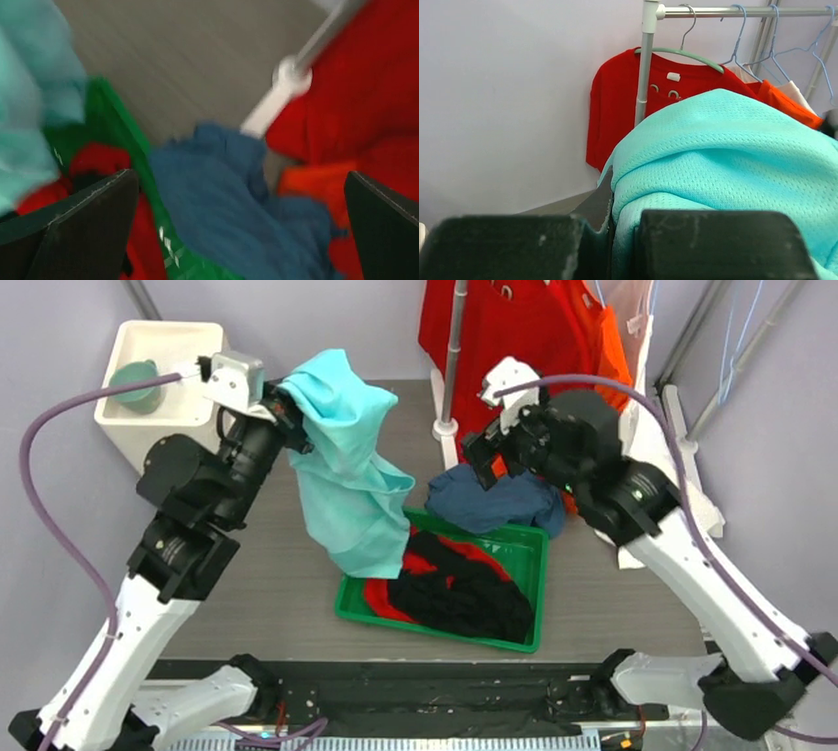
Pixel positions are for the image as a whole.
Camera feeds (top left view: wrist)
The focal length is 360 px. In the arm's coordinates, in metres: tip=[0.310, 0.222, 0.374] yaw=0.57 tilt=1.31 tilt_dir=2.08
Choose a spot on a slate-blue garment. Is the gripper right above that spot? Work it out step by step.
Slate-blue garment: pixel (245, 207)
Spot straight below the gripper: (179, 257)
Gap right in the image ≈ 0.062 m
Gap up in the image ≈ 0.046 m
Image right, in the arm's axes = (cos(yaw), sin(yaw)) = (cos(0.57), sin(0.57)) = (0.842, 0.540)
Image up, in the arm's axes = (-sin(yaw), cos(yaw)) = (-0.540, 0.842)
Move = gap right * image right + gap up * image up = 0.062 * (0.842, 0.540) + 0.046 * (-0.540, 0.842) = (0.027, 0.072) m
New position = tip + move = (0.310, 0.222) + (0.027, 0.072) = (0.337, 0.294) m
Length of the move = sqrt(0.027^2 + 0.072^2) = 0.077 m
Lined up (within 0.02 m)? 0.077 >= 0.02, so no
